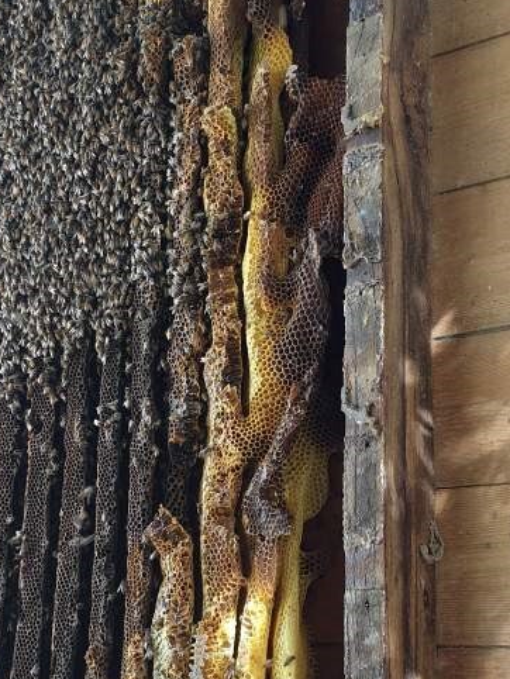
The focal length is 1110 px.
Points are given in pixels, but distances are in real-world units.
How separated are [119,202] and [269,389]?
1.11ft

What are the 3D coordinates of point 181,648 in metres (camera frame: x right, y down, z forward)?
(-0.08, 0.35, 1.23)

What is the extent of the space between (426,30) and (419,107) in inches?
4.8

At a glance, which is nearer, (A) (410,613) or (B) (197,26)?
(A) (410,613)

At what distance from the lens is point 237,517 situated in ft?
4.15

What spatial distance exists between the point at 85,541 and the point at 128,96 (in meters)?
0.58

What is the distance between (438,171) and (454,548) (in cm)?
46

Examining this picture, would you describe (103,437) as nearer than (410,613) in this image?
No

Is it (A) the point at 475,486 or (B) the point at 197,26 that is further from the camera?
(B) the point at 197,26

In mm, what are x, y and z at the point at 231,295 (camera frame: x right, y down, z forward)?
(-28, -51, 1327)

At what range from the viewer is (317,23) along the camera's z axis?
4.99 ft

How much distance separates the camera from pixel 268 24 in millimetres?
1435

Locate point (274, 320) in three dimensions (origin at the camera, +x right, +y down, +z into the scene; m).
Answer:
(0.02, -0.02, 1.30)

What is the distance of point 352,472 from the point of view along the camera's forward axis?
1.17 meters

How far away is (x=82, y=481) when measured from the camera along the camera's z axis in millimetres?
1383

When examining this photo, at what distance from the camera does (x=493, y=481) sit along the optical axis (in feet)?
4.06

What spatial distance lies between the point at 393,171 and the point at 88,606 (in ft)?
2.08

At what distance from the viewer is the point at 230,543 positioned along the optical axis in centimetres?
124

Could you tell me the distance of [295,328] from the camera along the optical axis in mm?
1278

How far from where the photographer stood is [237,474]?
127 cm

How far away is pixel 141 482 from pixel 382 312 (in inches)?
14.1
